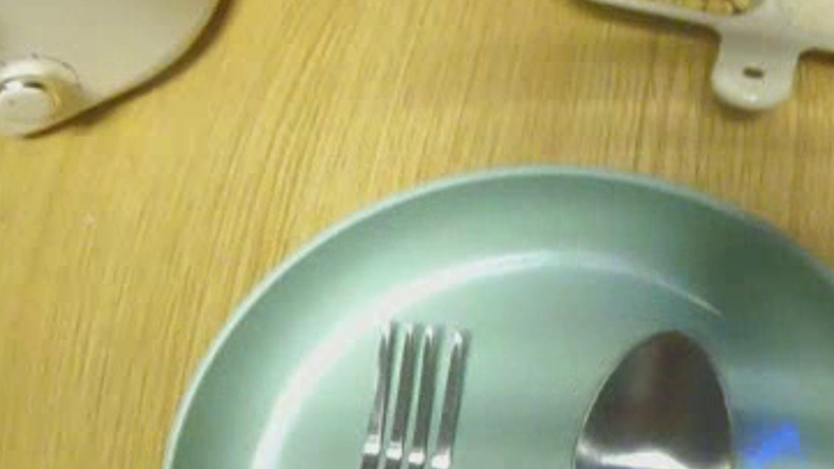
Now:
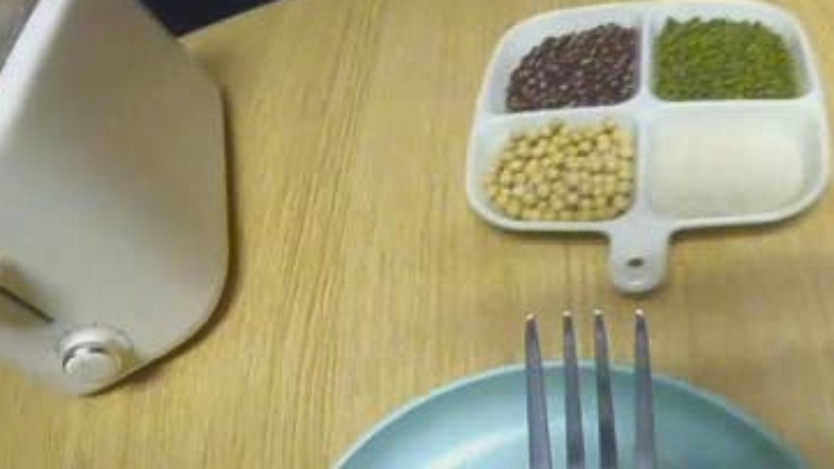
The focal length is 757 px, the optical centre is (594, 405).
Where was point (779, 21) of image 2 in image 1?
out of view
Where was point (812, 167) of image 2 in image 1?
out of view
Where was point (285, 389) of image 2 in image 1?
[253, 156]
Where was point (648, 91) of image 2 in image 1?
out of view
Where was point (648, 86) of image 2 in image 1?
out of view
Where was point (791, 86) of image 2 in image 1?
out of view
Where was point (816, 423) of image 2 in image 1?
out of view
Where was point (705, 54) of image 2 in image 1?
out of view
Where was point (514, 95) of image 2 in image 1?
out of view
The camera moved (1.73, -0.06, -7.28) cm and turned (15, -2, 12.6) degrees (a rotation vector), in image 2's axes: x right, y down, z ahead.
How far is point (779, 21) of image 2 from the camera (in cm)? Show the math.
Same point in image 1: out of view, so can't triangulate
Depth by eye ≈ 34.0 cm
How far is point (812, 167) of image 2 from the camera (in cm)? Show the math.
Same point in image 1: out of view, so can't triangulate
Depth by eye ≈ 30.1 cm
